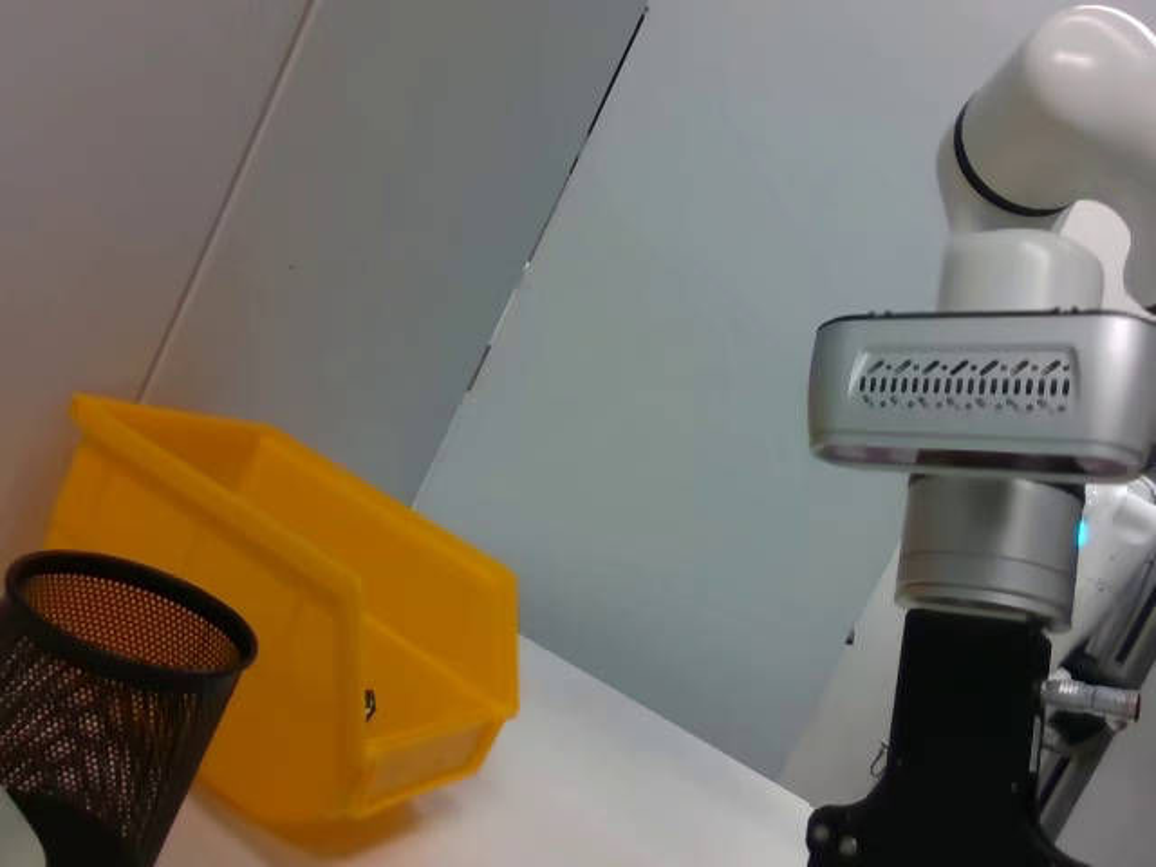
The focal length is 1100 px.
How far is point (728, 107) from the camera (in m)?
0.921
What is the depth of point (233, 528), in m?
0.475
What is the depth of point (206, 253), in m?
0.570
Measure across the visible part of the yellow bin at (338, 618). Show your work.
Actual size ≈ 23.6 cm
Opposite edges: (56, 502), (484, 754)
Size in the image = √((484 - 56)² + (754 - 502)²) = 497 px
